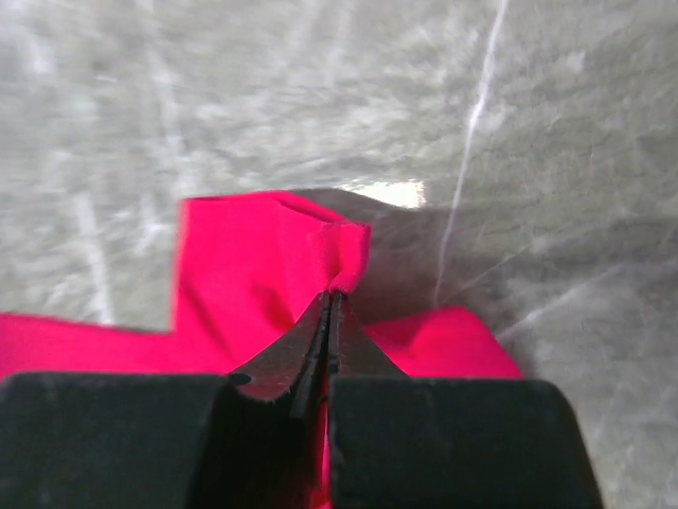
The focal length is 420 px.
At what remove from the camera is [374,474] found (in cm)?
2.9

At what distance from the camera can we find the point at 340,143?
0.22 metres

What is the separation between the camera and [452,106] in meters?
0.20

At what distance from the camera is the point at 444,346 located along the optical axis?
0.671ft

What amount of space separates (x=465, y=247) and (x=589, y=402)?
0.09m

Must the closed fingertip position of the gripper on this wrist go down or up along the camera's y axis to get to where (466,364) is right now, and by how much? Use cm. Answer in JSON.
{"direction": "down", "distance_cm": 3.5}

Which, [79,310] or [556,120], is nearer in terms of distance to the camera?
[556,120]

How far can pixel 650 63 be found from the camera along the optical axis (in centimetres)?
16.7

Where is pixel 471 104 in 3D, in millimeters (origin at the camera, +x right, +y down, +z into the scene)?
(58, -69, 194)

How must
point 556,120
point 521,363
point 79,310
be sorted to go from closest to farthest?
point 556,120, point 521,363, point 79,310

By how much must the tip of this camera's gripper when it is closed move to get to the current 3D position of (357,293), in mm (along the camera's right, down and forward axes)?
(11, 4, 80)

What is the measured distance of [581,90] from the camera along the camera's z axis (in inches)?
6.97

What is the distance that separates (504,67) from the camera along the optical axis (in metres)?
0.19

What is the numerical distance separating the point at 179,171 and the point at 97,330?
14.5 cm

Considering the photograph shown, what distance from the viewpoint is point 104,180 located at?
287 millimetres

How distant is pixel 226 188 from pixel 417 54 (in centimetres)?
13.2

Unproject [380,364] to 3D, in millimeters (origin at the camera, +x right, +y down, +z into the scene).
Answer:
(7, 23, 84)

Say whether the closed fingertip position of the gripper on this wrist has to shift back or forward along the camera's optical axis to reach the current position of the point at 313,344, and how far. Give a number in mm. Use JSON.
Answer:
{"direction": "back", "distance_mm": 52}

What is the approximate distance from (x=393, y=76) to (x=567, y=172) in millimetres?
93

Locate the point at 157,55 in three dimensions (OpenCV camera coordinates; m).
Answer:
(-0.118, -0.122, 0.256)

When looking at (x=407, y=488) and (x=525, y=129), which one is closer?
(x=407, y=488)

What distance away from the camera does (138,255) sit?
0.936ft

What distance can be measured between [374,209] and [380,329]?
0.06 meters

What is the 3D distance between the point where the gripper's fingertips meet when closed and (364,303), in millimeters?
81

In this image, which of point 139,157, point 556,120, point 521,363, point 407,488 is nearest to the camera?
point 407,488

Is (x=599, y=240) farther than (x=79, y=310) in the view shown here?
No

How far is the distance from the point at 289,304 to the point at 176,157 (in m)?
0.12
